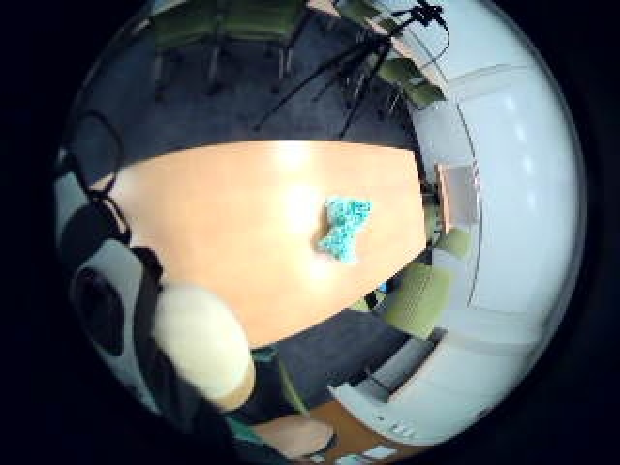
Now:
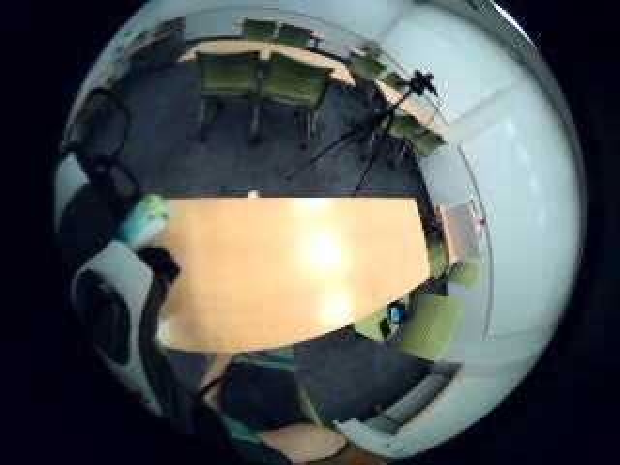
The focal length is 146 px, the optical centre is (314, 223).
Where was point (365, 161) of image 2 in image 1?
[350, 108]
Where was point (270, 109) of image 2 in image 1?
[233, 51]
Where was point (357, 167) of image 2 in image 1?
[341, 113]
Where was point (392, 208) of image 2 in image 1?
[387, 159]
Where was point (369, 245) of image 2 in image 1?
hidden
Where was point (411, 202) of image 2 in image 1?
[409, 155]
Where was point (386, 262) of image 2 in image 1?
[377, 233]
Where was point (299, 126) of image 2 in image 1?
[269, 67]
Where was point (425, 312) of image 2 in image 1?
[410, 282]
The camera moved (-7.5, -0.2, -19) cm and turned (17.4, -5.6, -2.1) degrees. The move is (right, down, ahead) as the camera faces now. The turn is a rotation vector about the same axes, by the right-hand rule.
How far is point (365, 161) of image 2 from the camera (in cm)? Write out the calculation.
Match in image 1: (350, 108)
Lens distortion: too large to triangulate
Estimated depth ≈ 179.1 cm
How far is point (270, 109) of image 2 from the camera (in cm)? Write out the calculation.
Match in image 1: (233, 51)
Lens distortion: too large to triangulate
Estimated depth ≈ 144.3 cm
